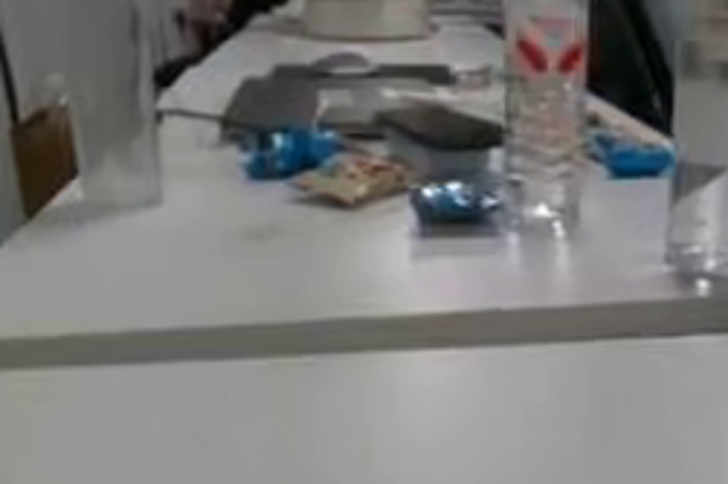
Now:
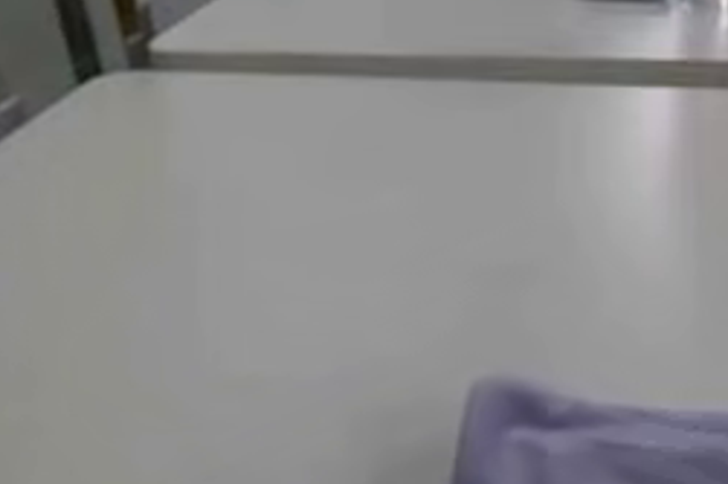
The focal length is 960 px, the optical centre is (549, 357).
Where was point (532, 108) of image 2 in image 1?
[402, 385]
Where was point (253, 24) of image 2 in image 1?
[36, 293]
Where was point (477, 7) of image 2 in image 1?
[297, 254]
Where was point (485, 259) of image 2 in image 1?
out of view
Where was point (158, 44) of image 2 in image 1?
out of view
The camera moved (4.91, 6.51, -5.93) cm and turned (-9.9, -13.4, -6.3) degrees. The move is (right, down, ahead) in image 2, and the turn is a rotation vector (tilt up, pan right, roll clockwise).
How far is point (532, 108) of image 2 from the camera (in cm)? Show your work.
In image 1: (402, 385)
Lens distortion: small
With the camera's turn undone = (402, 385) rotated by (9.9, 13.4, 6.3) degrees = (635, 214)
Parallax in y = 214 − 108 = 106 px
Pixels from centre = 214 − 357 = -143 px
Depth = (focal length × move down − pixels from centre × move ahead) / parallax = (960 × 6.51 − (-143) × (-5.93)) / 106 = (6249.6 − 847.99) / 106 = 5401.61 / 106 = 51.0 cm
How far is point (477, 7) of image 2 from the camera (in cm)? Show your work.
In image 1: (297, 254)
Lens distortion: small
With the camera's turn undone = (297, 254) rotated by (9.9, 13.4, 6.3) degrees = (544, 72)
Parallax in x = 544 − 477 = 67 px
Pixels from centre = 544 − 549 = -5 px
Depth = (focal length × move right − pixels from centre × move ahead) / parallax = (960 × 4.91 − (-5) × (-5.93)) / 67 = (4713.6 − 29.65) / 67 = 4683.95 / 67 = 69.9 cm
